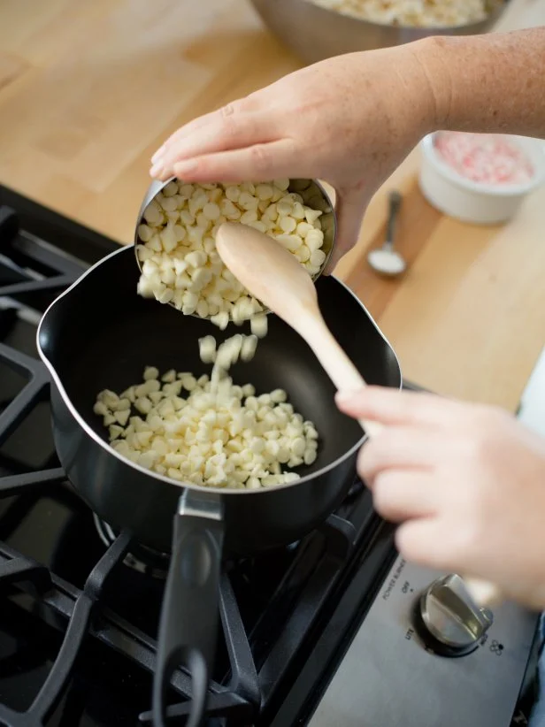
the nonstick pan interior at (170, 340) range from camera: 67.4 centimeters
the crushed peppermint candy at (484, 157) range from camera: 75.9 centimeters
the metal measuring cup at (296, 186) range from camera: 58.3 centimeters
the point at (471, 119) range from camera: 58.7 centimeters
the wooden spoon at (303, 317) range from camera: 53.0 centimeters
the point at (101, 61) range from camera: 79.1 centimeters
